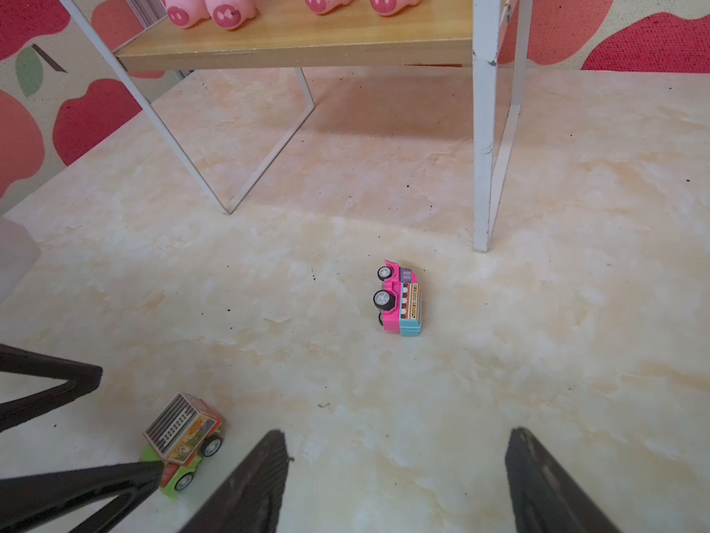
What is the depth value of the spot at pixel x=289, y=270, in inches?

13 inches from the camera.

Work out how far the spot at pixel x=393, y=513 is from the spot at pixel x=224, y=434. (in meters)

Somewhere around 0.13 meters.

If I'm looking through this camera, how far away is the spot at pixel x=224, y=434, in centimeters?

It's roughly 25 centimeters from the lens.

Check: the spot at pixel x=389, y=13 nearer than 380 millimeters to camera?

Yes.

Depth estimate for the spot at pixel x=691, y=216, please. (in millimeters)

Around 238 millimeters.

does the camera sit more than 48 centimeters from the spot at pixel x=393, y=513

No.

